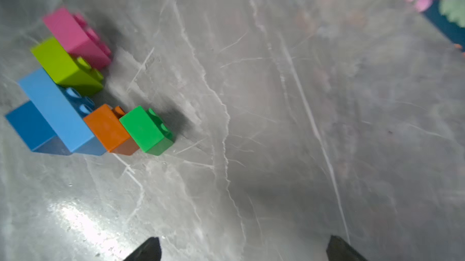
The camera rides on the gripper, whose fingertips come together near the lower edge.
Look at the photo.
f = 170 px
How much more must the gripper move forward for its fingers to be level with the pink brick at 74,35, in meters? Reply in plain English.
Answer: The forward distance from the fingertips along the gripper's axis to the pink brick at 74,35 is 0.10 meters.
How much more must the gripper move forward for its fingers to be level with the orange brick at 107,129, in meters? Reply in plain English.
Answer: The forward distance from the fingertips along the gripper's axis to the orange brick at 107,129 is 0.06 meters.
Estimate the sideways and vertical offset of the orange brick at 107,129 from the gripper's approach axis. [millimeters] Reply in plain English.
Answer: To center the orange brick at 107,129 on the tool axis, the gripper moves 103 millimeters left and 42 millimeters up.
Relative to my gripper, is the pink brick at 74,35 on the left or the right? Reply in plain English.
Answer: To center on the pink brick at 74,35, the arm must translate left.
